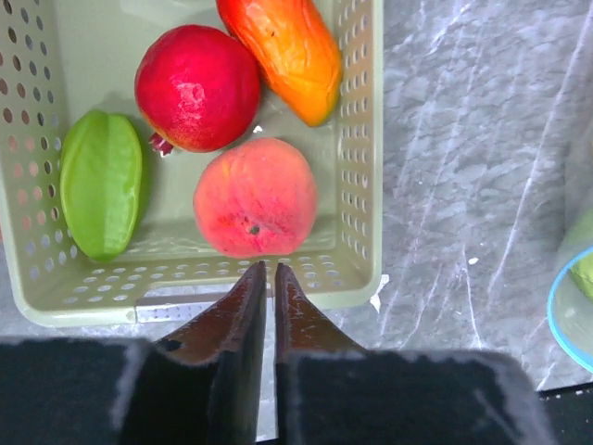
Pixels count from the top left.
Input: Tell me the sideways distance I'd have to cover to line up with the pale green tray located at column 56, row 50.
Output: It comes to 151 mm to the left.
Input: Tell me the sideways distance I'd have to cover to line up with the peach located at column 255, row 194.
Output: It comes to 14 mm to the left.
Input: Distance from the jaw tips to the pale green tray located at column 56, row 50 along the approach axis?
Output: Close to 176 mm.
